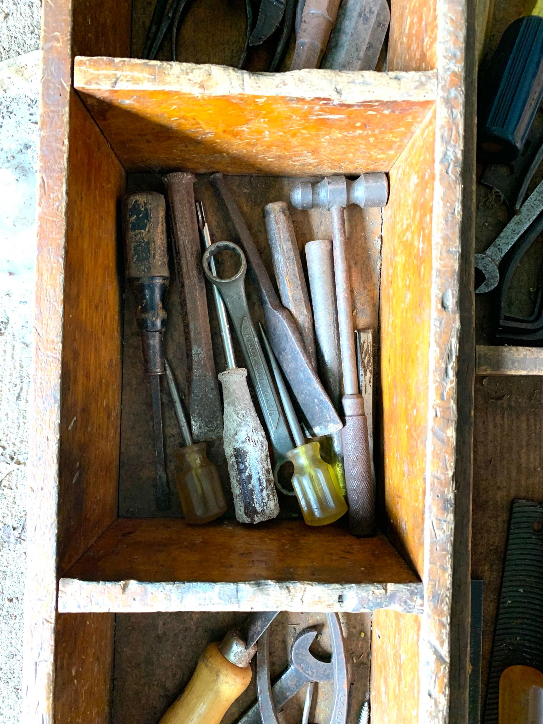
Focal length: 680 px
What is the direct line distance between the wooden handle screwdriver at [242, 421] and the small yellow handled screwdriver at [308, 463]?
4.3 centimetres

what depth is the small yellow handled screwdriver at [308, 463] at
36.8 centimetres

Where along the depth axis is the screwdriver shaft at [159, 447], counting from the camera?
38.4 centimetres

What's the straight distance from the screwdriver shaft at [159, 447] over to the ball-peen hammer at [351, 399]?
11.1 centimetres

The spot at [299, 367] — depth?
37.5 centimetres

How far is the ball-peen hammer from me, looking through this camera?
37.0 centimetres

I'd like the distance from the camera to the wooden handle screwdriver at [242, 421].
36.5 centimetres

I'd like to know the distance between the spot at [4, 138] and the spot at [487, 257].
30.6 centimetres

